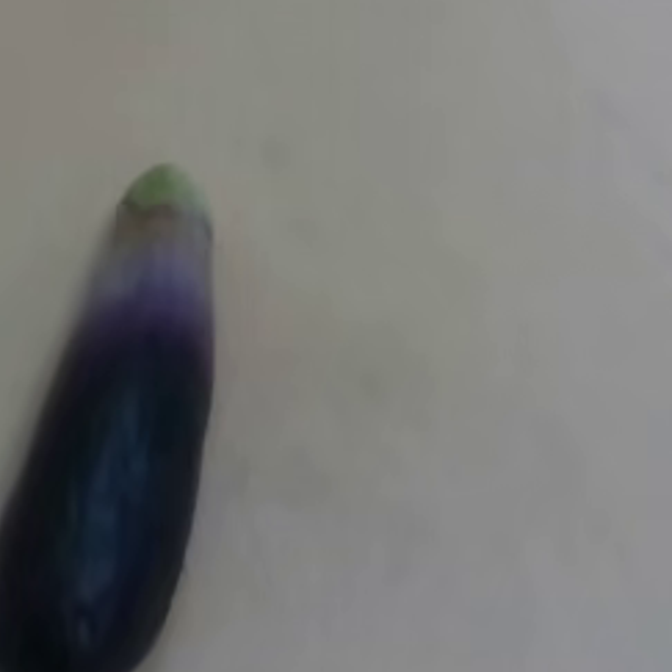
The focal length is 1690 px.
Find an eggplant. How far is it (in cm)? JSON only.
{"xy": [100, 512], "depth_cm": 38.9}
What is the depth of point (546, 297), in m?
0.458
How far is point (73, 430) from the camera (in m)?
0.405
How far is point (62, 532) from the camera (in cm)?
38.7
